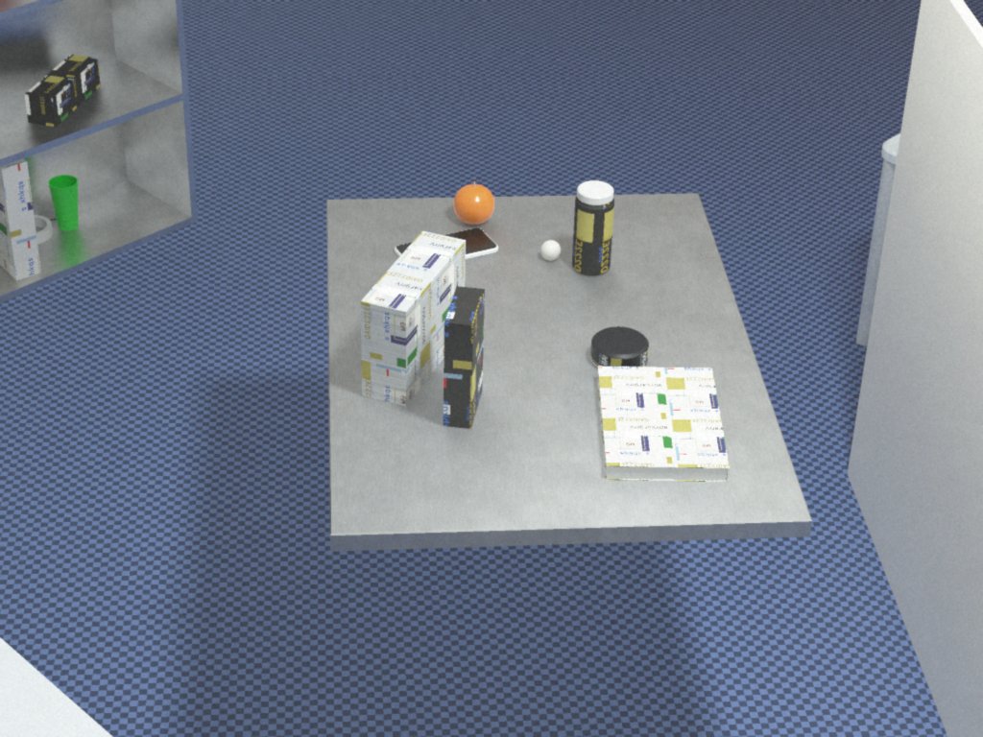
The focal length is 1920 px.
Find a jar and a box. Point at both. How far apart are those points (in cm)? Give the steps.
Jar: pixel (593, 227), depth ≈ 298.2 cm
Box: pixel (463, 357), depth ≈ 261.7 cm
Offset across the image ≈ 28.4 cm
Depth offset = 298.2 - 261.7 = 36.5 cm
Distance = √(offset across the image² + depth offset²) = √(28.4² + 36.5²) = 46.2 cm
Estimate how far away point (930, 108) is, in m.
3.084
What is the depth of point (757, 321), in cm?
410.2
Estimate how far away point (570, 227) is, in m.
3.165
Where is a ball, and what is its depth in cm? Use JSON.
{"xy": [550, 249], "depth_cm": 305.3}
